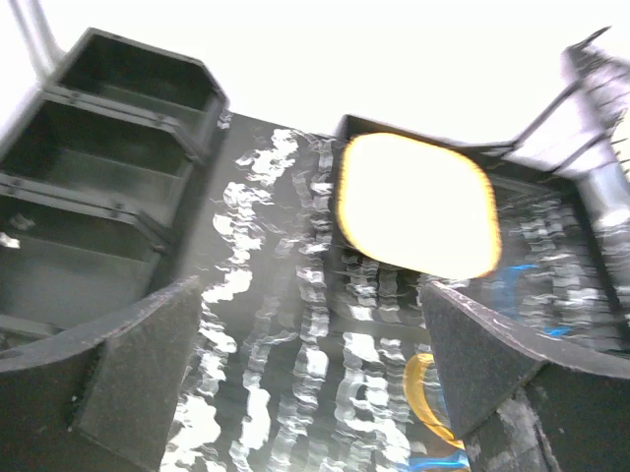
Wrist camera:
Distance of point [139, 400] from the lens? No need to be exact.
Roughly 0.10 m.
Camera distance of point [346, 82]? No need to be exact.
It's about 0.50 m away.
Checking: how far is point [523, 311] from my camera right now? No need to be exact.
0.51 m.
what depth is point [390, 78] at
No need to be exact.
About 0.49 m from the camera.
